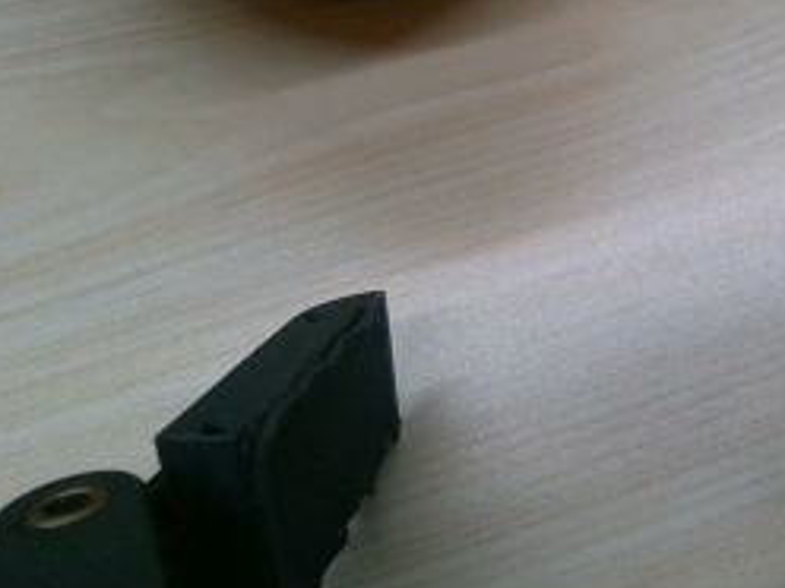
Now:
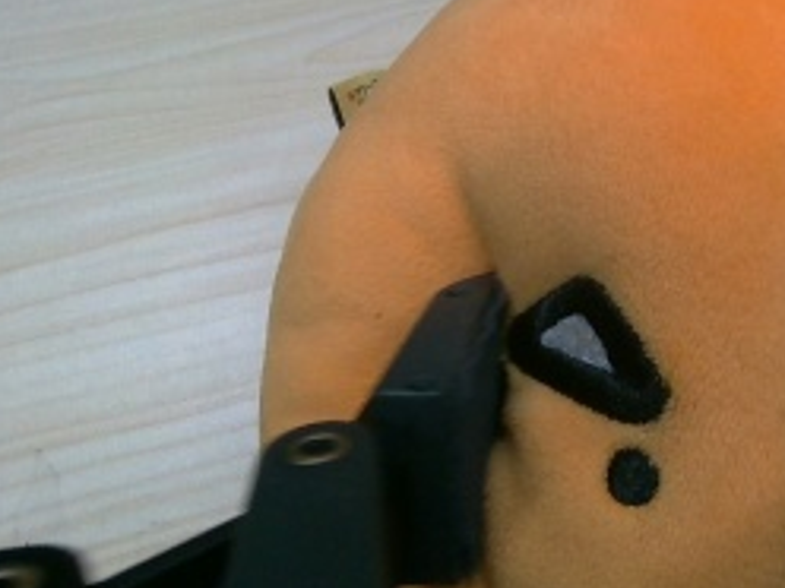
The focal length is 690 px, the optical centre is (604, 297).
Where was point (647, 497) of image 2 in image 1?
out of view
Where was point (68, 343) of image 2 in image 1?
out of view
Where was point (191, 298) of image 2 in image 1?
out of view
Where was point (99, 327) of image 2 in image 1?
out of view
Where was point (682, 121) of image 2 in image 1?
out of view
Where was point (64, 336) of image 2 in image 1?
out of view
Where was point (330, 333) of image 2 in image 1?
out of view
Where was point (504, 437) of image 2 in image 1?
out of view
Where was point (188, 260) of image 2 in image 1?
out of view
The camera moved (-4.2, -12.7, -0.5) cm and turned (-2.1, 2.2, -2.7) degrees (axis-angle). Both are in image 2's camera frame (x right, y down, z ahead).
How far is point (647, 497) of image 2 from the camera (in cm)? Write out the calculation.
In image 1: out of view, so can't triangulate
Estimated depth ≈ 8.4 cm
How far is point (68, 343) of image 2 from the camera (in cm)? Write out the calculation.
In image 1: out of view, so can't triangulate
Estimated depth ≈ 16.6 cm
